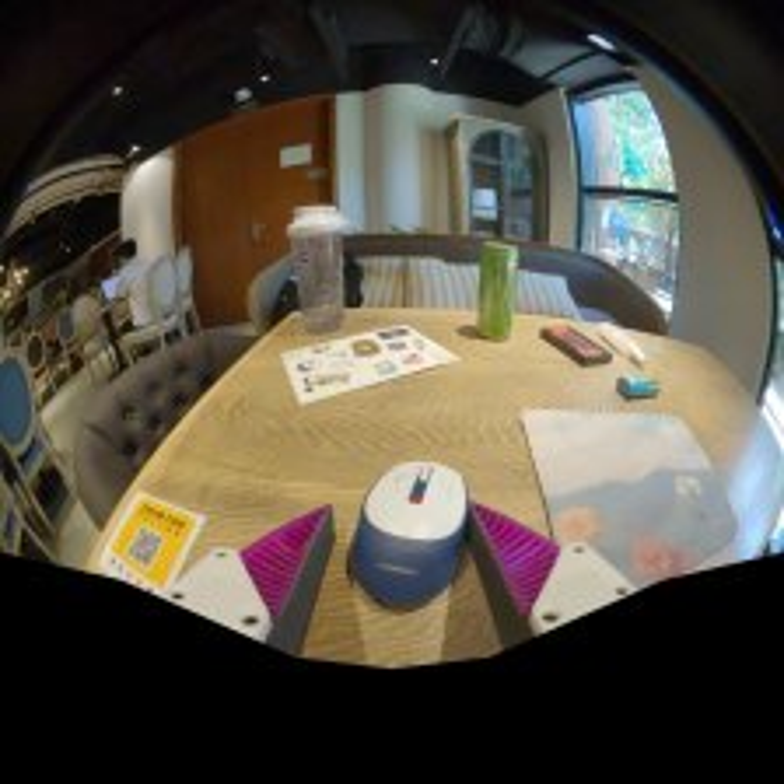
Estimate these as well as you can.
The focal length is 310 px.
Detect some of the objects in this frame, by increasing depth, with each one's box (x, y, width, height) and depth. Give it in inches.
blue and white computer mouse: [350, 462, 119, 144]; 5.9 in
sticker sheet: [280, 326, 178, 76]; 15.7 in
green beverage can: [480, 242, 38, 98]; 15.9 in
clear plastic bottle: [287, 206, 63, 126]; 16.2 in
striped cushion: [406, 259, 175, 63]; 49.5 in
striped cushion: [357, 256, 49, 52]; 52.7 in
glass door cabinet: [448, 116, 102, 126]; 78.1 in

